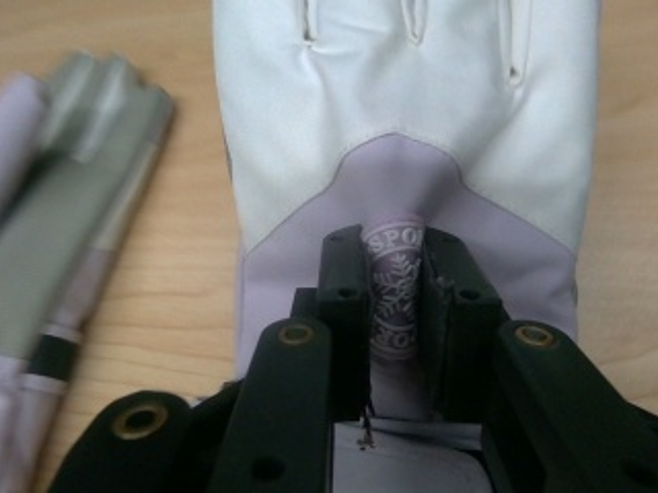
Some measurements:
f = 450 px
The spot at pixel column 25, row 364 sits 169 mm from the camera.
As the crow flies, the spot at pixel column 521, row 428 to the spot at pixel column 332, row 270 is 42 mm.
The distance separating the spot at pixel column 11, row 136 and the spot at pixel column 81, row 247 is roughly 56 mm.
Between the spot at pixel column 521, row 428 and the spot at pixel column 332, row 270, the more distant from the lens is the spot at pixel column 332, row 270.
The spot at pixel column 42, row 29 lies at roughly 332 mm from the camera.
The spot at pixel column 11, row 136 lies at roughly 195 mm from the camera.
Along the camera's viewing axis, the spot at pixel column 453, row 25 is 102 mm out.
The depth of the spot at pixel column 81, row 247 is 197 mm.
